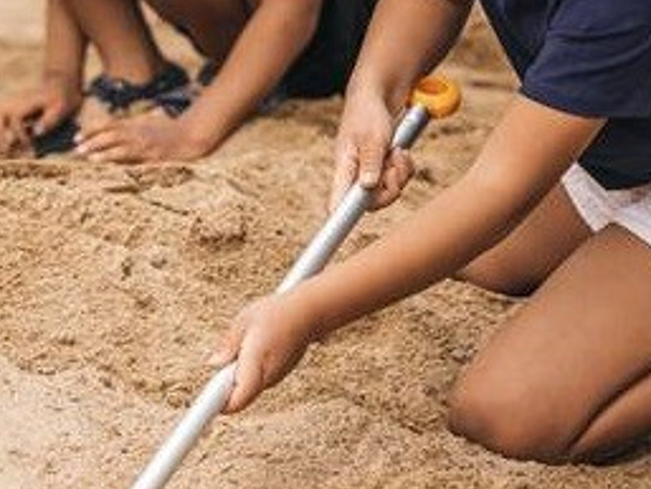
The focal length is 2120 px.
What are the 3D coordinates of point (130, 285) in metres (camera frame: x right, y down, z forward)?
(-0.29, 0.06, 3.11)

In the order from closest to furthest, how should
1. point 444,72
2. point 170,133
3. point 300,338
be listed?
point 300,338
point 170,133
point 444,72

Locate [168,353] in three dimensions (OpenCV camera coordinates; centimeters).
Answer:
(-22, 15, 297)

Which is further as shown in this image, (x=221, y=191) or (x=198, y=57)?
(x=198, y=57)

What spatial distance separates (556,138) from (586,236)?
2.17 feet

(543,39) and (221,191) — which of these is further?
(221,191)

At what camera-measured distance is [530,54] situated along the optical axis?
9.35 feet

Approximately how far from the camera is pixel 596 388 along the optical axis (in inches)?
112

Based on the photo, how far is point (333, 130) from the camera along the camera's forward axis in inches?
147

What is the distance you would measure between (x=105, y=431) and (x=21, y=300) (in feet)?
1.25

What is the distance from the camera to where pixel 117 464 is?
2.69 m

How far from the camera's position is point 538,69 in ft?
8.45

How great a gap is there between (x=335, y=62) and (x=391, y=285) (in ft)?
4.34

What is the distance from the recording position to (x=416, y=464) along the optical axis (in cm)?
273

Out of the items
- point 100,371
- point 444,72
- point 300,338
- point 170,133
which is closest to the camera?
point 300,338

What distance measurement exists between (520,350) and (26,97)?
53.2 inches

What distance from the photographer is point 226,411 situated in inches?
95.9

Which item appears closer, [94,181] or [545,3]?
[545,3]

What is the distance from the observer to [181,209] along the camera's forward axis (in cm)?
329

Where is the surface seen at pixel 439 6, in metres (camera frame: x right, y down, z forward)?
(0.16, -0.34, 3.09)

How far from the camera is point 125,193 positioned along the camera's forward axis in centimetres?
332

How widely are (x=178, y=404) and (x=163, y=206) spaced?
1.72 ft

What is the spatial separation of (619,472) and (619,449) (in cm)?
6
